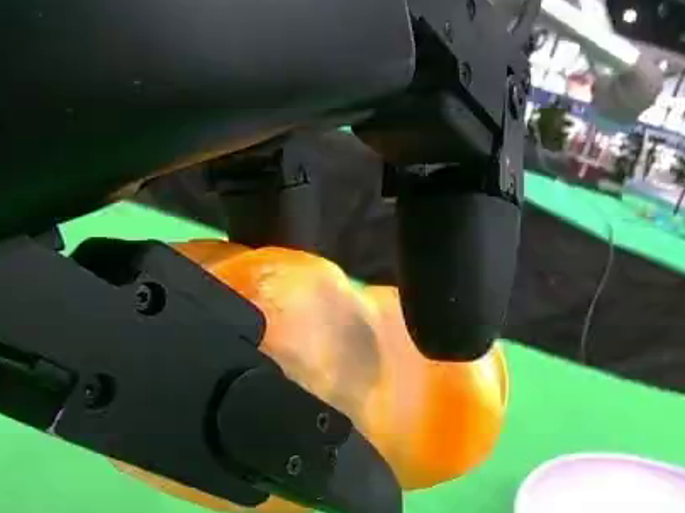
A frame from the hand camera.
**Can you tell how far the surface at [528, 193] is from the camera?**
Close to 1.01m.

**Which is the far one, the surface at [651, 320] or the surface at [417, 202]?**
The surface at [651, 320] is further.

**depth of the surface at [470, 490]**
Its depth is about 0.32m.

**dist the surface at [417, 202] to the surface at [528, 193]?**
It comes to 0.92m.

